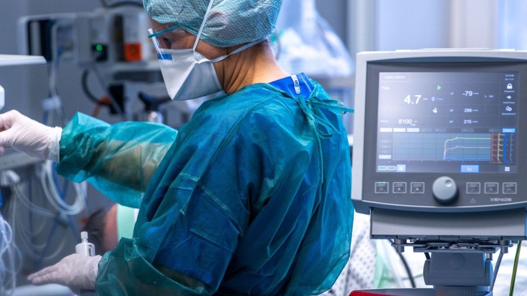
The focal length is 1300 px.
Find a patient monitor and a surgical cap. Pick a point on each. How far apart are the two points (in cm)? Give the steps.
Patient monitor: pixel (450, 144), depth ≈ 224.0 cm
Surgical cap: pixel (231, 0), depth ≈ 246.4 cm
Difference across the image ≈ 45.7 cm
Depth difference = 246.4 - 224.0 = 22.4 cm
Distance = √(difference across the image² + depth difference²) = √(45.7² + 22.4²) = 50.9 cm
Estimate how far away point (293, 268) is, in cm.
248.7
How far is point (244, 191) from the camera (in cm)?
236.7
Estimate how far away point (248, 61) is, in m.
2.53
